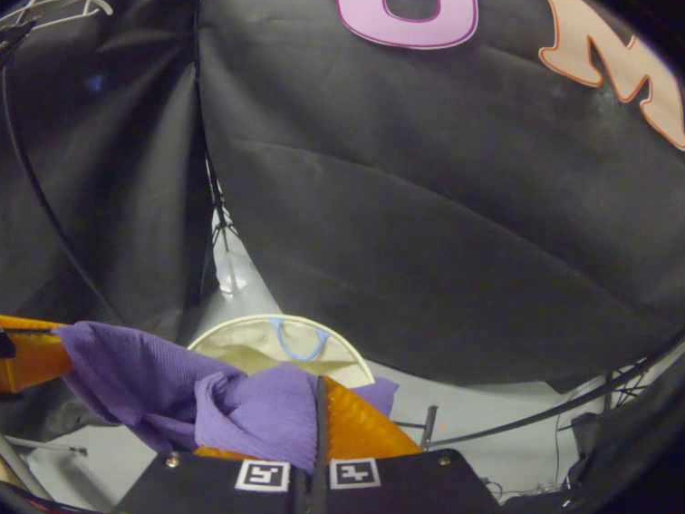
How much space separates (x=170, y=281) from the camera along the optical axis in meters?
0.57

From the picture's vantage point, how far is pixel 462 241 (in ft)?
1.59

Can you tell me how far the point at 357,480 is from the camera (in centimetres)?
5.8

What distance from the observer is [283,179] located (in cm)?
54.9

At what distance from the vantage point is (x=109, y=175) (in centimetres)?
38.9

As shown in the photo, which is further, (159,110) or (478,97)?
(159,110)

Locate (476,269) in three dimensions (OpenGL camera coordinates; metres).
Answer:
(0.251, -0.025, -0.500)

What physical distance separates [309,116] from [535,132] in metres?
0.39

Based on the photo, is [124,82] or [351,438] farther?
[124,82]

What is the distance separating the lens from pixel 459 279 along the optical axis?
20.66 inches

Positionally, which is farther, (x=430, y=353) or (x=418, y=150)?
(x=430, y=353)

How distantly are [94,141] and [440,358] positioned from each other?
929 mm

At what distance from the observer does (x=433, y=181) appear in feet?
1.49

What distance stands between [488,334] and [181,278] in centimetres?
71.0

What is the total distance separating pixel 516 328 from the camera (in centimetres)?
52.0

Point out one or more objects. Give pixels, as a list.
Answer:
- stand (542, 421)
- round beige laundry hamper (243, 348)
- garment (134, 376)

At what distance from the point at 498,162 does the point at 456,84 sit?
0.510ft

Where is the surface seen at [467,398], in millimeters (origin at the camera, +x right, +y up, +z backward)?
(384, -466, -708)
